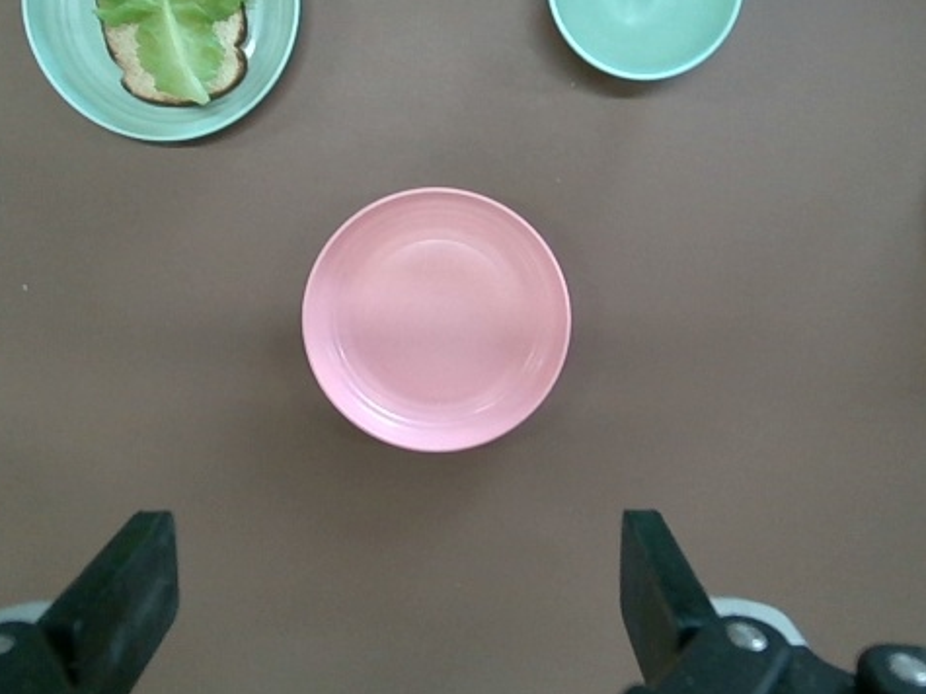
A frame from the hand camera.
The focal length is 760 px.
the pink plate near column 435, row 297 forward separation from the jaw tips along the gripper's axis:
41.8 centimetres
